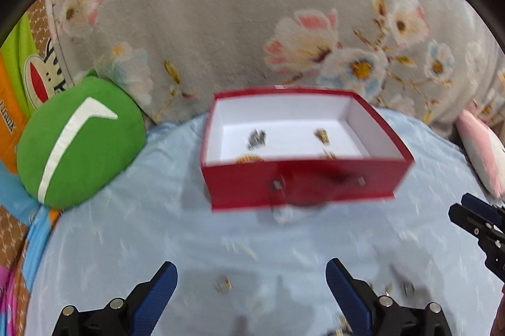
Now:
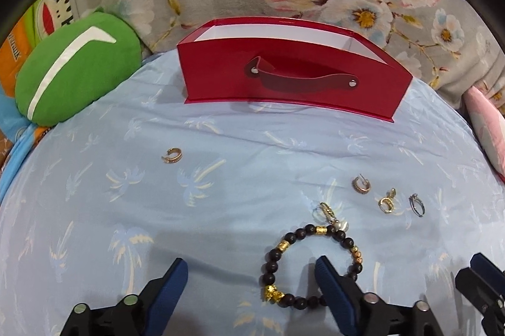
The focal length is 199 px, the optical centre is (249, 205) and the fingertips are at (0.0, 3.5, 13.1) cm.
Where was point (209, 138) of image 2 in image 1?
[250, 266]
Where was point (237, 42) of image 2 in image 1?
[261, 164]
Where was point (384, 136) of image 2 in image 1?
[386, 222]
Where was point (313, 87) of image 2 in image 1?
[328, 194]
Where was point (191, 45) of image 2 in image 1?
[215, 166]
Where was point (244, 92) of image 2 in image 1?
[266, 200]
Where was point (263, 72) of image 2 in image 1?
[287, 194]
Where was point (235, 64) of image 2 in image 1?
[259, 180]
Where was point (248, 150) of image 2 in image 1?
[284, 277]
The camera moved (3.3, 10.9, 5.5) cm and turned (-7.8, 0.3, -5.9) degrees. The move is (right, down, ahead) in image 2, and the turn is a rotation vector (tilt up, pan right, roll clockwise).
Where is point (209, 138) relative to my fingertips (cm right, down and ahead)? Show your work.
Same point in image 1: (250, 266)
Lens distortion: small
Without the rotation = (250, 266) rotated by (7.8, -0.3, 5.9) degrees = (244, 237)
Disparity in y = 237 - 138 = 99 px
Pixels from centre = 237 - 205 = 32 px
Depth = (focal length * move down - pixels from centre * move ahead) / disparity = (199 * 10.9 - 32 * 5.5) / 99 = (2169.1 - 176) / 99 = 1993.1 / 99 = 20.1 cm
Right of the camera ≈ -4.4 cm
Down from the camera ≈ -7.2 cm
Offset = (right, down, depth) - fingertips = (-4.4, -7.2, 20.1) - (0.0, 3.5, 13.1) = (-4.4, -10.7, 7.0) cm
Between the fingers? no
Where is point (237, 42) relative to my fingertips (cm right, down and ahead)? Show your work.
Same point in image 1: (261, 164)
Lens distortion: too large to triangulate
Depth ≈ 17.1 cm
Right of the camera ≈ -1.5 cm
Down from the camera ≈ -18.6 cm
Offset = (right, down, depth) - fingertips = (-1.5, -18.6, 17.1) - (0.0, 3.5, 13.1) = (-1.5, -22.1, 4.0) cm
Between the fingers? no
